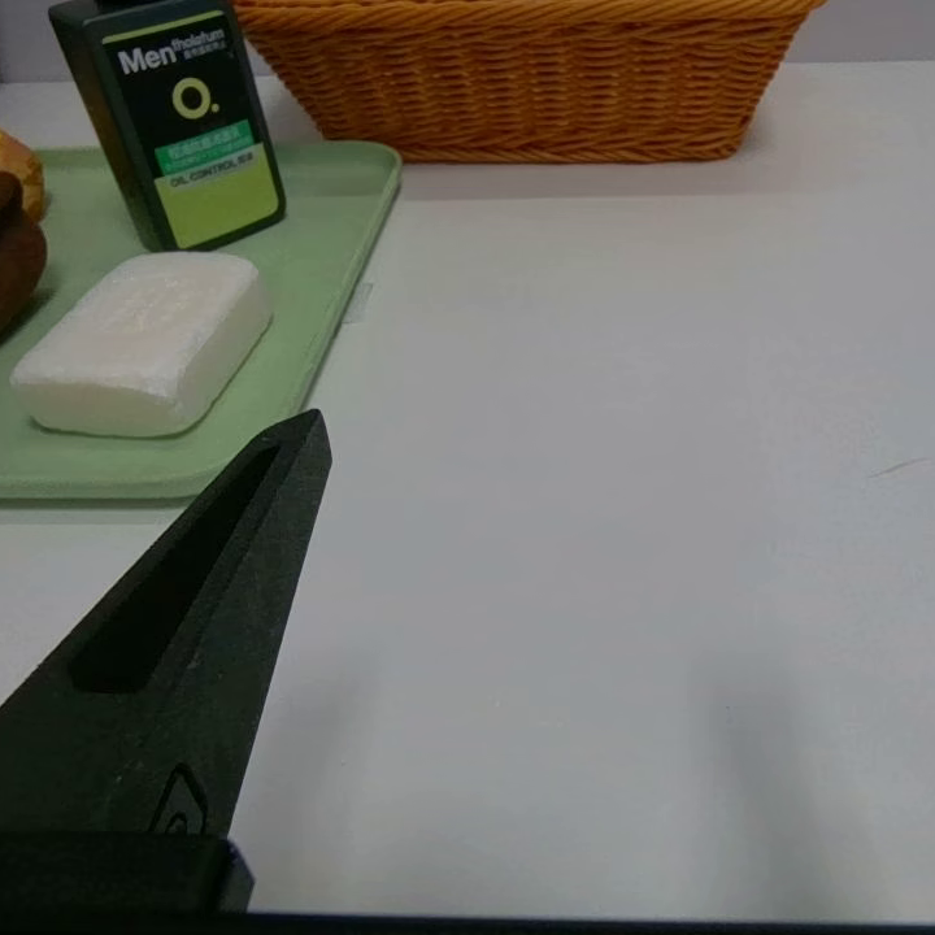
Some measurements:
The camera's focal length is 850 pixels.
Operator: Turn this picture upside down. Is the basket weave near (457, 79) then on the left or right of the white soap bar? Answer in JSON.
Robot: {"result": "left"}
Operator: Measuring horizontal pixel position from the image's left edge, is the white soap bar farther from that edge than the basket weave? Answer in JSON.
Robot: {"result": "no"}
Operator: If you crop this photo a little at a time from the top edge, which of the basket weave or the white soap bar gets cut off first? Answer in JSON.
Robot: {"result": "the basket weave"}
